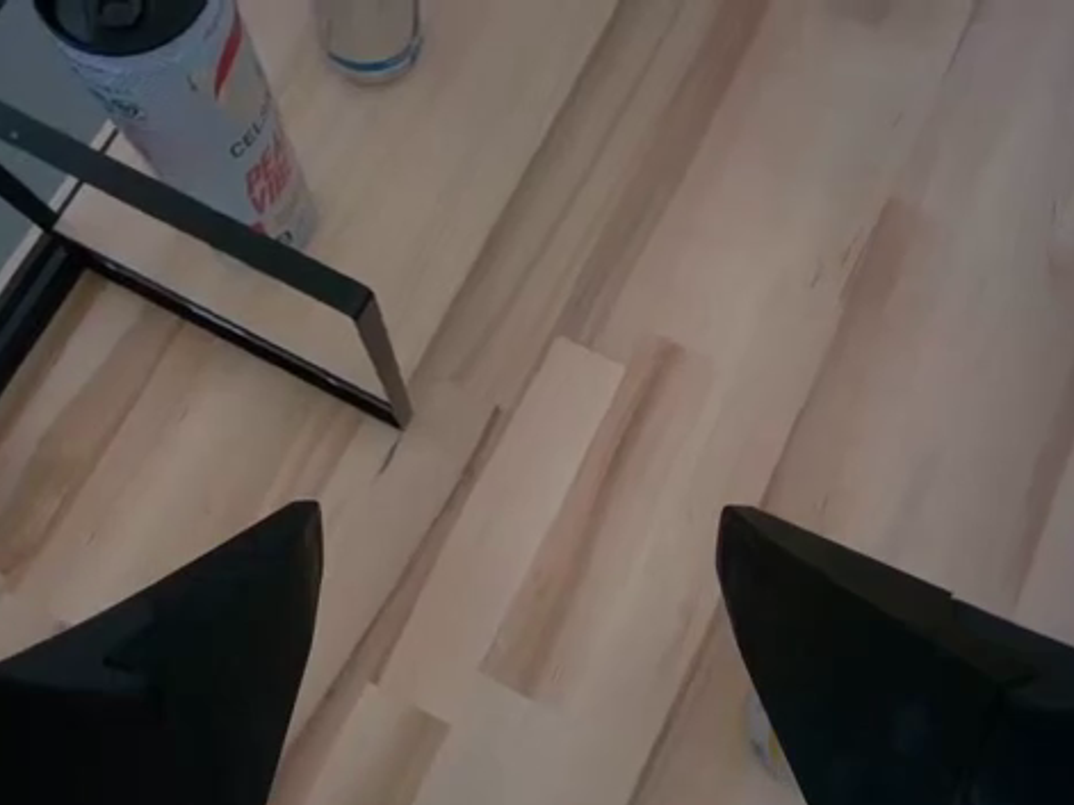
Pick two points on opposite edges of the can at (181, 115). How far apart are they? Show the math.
True size ≈ 5.2 cm
Opposite edges: (134, 145), (261, 67)
Size in pixels = sqrt((261 - 134)^2 + (145 - 67)^2) = 149 px
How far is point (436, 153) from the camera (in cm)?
37.9
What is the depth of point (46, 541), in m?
0.379
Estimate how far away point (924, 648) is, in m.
0.068
